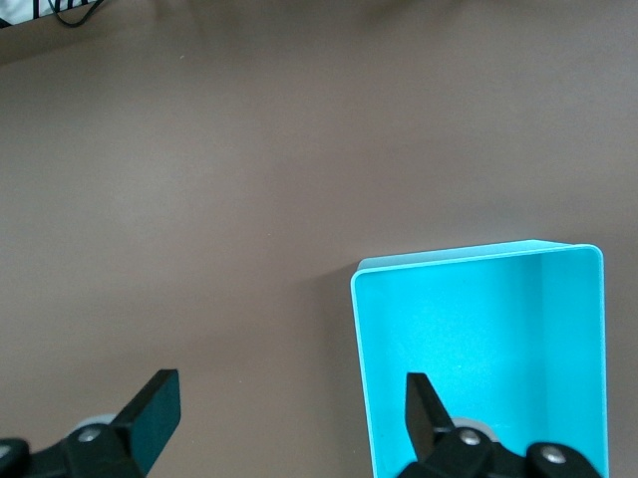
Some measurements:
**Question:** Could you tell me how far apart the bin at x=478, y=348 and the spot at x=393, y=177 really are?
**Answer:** 9.3 inches

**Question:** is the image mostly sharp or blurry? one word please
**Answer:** sharp

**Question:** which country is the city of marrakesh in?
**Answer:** marrakesh is in morocco.

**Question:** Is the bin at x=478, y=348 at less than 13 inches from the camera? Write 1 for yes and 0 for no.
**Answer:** 0

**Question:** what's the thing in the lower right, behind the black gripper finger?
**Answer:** it's a blue plastic bin.

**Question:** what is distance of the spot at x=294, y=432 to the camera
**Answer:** 20.4 inches

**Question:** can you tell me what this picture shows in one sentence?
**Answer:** a bright blue plastic bin sits on a plain brownish-grey surface, with black gripper fingers poking in from the bottom edge.

